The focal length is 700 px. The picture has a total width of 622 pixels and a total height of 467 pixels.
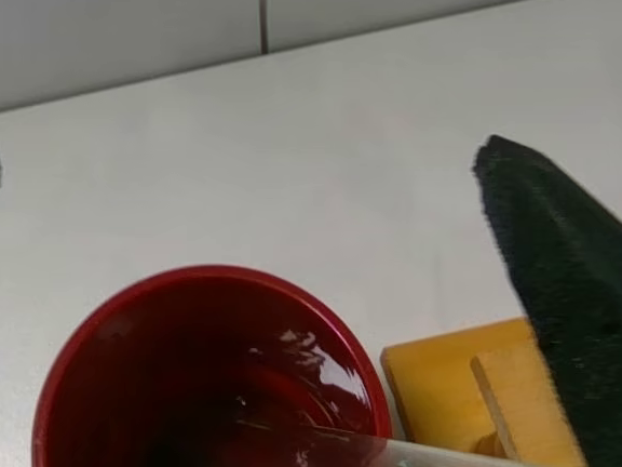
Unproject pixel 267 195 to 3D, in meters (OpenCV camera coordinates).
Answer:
(-0.019, -0.016, 0.299)

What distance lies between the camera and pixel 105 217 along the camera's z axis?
29.1 centimetres

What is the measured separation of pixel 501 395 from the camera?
17.0 centimetres

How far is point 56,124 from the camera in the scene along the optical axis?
0.32 meters

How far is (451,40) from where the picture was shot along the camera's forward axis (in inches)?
13.56

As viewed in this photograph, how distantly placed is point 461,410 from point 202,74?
191mm

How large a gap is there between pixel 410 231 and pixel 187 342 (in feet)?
0.40

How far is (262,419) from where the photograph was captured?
23.5 cm

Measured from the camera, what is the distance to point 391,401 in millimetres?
256

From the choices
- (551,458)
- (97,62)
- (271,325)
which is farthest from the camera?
(97,62)

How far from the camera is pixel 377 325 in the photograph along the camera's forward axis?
271 millimetres

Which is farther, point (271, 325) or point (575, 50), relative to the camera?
point (575, 50)

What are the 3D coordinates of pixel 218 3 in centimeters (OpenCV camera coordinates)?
(-4.1, -10.2, 30.2)

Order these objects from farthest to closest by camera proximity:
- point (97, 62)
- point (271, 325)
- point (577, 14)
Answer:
point (577, 14) → point (97, 62) → point (271, 325)

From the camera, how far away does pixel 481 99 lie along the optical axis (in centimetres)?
32.6

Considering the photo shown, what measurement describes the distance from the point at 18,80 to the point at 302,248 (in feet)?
0.50

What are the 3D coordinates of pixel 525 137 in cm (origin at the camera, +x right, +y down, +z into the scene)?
(8.9, -4.1, 31.6)

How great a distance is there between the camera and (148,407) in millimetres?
216

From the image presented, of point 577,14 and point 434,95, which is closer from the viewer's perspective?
point 434,95

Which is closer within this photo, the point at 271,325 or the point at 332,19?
the point at 271,325

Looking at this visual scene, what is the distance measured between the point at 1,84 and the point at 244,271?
0.20 meters

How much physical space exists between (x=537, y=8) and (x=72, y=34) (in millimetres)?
223

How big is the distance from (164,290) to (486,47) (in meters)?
0.23
